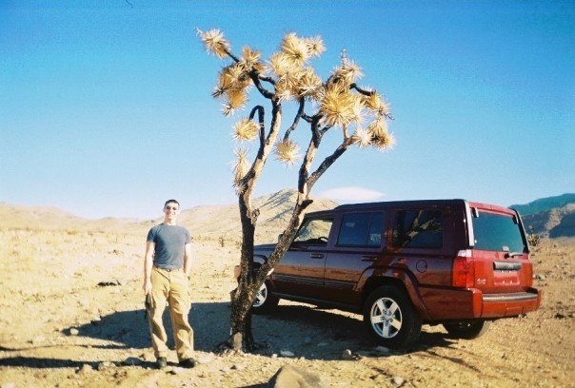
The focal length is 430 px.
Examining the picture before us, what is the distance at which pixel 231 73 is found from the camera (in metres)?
6.44

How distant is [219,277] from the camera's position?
13867 mm

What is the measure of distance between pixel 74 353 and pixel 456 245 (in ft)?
16.6

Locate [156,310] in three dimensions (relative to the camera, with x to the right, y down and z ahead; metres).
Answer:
(-1.50, 1.34, 4.91)

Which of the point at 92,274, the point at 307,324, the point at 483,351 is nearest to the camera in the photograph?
the point at 483,351

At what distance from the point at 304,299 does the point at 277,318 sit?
3.17 ft

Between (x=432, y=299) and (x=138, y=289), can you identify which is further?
(x=138, y=289)

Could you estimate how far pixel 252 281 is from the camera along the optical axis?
5.89 metres

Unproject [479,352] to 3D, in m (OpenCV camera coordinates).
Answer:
(2.63, 2.17, 5.88)

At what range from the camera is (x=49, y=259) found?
1404 centimetres

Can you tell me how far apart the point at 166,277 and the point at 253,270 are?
4.29 ft

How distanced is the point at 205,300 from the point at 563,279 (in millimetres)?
10096

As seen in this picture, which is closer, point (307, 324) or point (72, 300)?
point (307, 324)

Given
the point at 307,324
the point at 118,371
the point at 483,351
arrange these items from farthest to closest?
the point at 307,324, the point at 483,351, the point at 118,371

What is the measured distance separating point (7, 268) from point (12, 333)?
22.7 ft

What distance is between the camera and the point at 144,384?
4.45m

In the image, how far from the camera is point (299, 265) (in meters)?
7.27

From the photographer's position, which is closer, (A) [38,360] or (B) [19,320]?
(A) [38,360]

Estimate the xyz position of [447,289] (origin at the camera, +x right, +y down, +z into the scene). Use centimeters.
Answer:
(192, 115, 514)

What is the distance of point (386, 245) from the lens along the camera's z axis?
19.6 feet

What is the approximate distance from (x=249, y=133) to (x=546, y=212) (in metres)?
82.6

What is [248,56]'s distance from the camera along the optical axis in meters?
6.34

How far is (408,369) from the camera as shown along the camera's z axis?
16.3 feet
